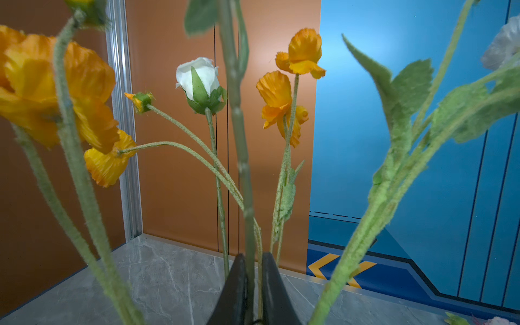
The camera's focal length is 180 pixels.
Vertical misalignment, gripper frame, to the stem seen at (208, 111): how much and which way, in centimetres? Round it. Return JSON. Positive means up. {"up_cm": 4}
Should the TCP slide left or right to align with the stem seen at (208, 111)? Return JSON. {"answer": "left"}
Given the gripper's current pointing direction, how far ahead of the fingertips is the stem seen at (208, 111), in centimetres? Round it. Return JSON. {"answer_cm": 15}
